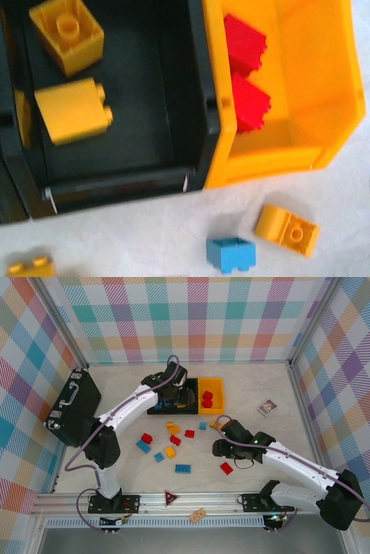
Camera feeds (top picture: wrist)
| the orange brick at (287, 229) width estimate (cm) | 3.1 |
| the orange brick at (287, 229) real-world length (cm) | 6.0 |
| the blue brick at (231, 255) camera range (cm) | 24.2 |
